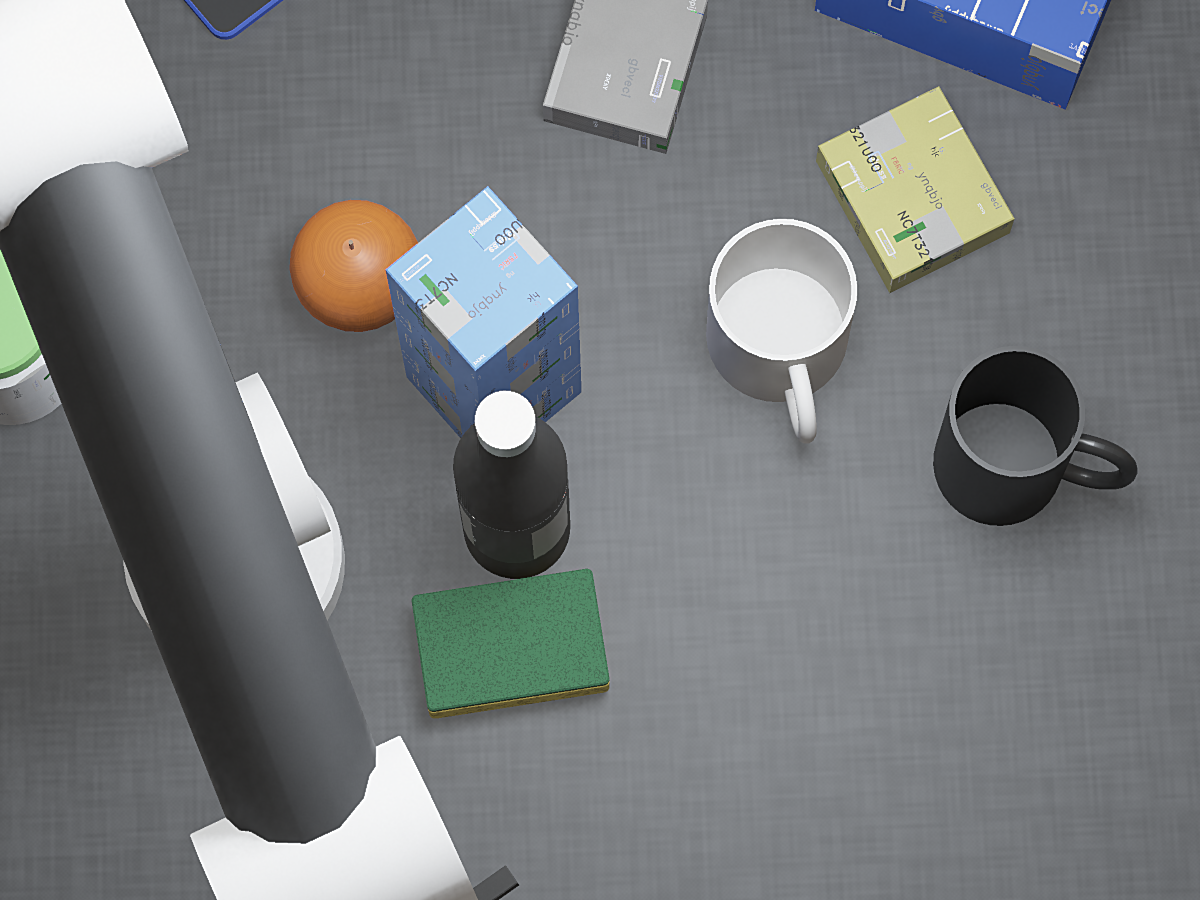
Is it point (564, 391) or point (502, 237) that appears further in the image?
point (564, 391)

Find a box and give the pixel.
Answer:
(914, 189)

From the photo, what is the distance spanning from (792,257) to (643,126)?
114 millimetres

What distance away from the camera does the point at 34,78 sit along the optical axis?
1.578m

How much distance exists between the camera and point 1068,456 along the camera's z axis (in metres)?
2.089

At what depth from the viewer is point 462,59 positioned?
226.1 centimetres

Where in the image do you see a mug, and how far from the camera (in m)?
(781, 314), 2.218 m

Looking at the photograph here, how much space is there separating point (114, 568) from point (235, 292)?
17.3 cm

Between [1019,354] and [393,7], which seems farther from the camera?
[393,7]

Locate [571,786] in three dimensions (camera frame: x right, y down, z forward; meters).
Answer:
(-0.016, 0.185, 2.155)

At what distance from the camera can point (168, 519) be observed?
5.326ft

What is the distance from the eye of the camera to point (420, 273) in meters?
2.013

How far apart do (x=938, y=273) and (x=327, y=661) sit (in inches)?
26.60

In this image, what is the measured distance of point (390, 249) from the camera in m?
2.167

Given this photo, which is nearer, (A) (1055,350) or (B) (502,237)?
(B) (502,237)

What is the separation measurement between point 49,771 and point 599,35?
51.8 cm

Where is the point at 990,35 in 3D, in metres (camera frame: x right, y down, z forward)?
(0.218, -0.232, 2.192)

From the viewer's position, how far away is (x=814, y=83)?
2257 mm

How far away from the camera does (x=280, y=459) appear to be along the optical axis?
1981mm
